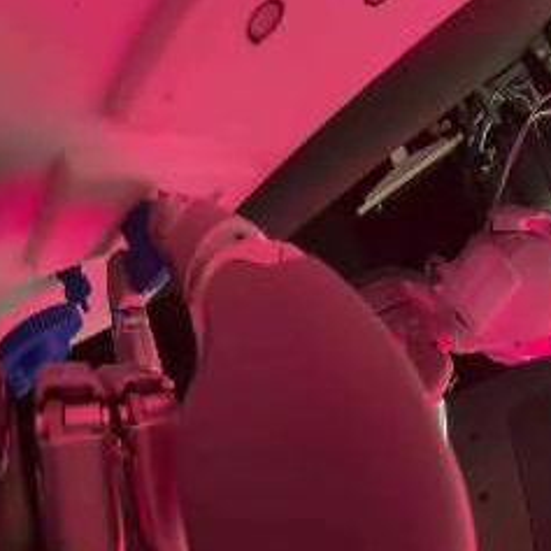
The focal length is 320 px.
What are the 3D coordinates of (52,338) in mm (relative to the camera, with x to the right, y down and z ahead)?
(-130, 27, 149)

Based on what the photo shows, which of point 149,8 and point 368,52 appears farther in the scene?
point 368,52

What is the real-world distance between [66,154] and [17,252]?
0.04 m

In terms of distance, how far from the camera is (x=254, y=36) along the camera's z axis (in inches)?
3.32

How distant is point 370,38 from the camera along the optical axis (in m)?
0.13

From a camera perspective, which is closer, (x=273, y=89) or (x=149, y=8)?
(x=149, y=8)

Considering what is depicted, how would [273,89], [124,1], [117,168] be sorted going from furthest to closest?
[273,89]
[117,168]
[124,1]

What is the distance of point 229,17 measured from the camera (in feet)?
0.23

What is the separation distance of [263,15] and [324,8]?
0.03 m

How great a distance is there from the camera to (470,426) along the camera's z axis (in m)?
2.28

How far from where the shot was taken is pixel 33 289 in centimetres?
12.1

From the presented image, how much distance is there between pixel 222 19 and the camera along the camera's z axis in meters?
0.07

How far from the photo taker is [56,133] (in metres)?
0.07

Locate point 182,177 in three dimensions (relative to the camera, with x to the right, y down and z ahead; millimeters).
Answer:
(-39, -35, 130)

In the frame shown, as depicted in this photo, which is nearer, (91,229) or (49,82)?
(49,82)

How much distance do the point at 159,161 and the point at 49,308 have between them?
0.343ft

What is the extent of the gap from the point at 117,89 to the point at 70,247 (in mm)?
59

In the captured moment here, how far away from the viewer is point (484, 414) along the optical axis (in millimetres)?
2234

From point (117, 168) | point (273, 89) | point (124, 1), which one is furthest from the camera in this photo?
point (273, 89)

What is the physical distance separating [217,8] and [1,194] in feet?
0.24

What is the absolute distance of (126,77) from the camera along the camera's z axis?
0.07 m

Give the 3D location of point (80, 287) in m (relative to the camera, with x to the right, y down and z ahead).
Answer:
(-0.092, 0.002, 0.130)

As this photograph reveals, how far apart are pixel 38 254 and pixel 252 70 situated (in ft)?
0.30
